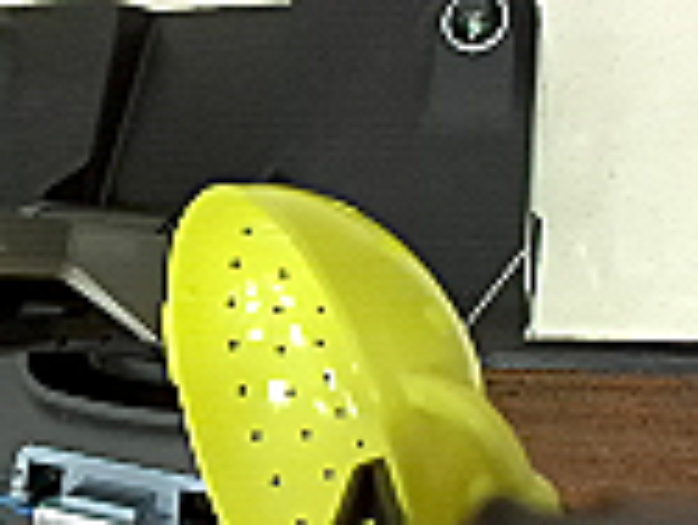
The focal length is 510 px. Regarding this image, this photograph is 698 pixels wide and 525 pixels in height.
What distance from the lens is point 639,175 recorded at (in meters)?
0.648

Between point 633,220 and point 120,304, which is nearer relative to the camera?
point 120,304

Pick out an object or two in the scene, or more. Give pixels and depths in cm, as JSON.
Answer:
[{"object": "yellow perforated bowl", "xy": [309, 376], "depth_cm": 20.3}]

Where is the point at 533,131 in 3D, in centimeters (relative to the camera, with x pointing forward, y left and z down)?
(40.4, -14.9, -10.6)

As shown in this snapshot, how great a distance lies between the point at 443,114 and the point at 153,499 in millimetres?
402

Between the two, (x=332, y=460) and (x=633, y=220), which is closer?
(x=332, y=460)

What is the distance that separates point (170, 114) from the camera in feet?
1.755

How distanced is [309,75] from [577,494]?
70.6 cm

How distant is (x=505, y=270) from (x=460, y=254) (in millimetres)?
36

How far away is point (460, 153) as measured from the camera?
412 millimetres

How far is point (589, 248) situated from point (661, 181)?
124mm

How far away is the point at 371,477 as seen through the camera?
0.112 m

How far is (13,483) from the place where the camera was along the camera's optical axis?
453mm

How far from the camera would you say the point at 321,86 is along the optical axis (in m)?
0.450

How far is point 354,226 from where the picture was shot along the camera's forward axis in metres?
0.157

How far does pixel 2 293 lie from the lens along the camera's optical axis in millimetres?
279

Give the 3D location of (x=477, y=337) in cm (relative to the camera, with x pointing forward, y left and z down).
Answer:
(38.7, -9.9, 5.8)

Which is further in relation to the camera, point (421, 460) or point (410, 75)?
point (410, 75)
